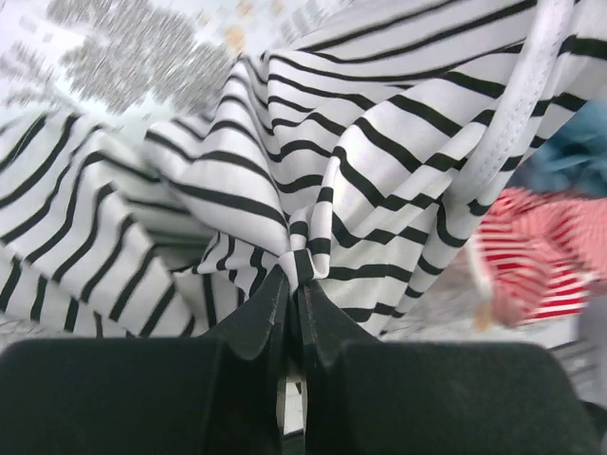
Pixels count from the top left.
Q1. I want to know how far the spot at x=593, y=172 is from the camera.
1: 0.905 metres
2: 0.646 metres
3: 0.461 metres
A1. 3

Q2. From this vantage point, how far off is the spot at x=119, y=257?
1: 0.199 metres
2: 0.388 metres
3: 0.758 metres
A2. 1

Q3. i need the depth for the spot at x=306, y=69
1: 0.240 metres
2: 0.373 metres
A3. 1

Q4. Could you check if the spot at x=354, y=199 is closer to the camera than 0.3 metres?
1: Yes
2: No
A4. 1

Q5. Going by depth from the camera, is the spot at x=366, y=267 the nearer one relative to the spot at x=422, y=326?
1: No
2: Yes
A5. 2

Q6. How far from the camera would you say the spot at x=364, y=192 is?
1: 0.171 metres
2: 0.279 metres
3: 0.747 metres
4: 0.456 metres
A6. 1

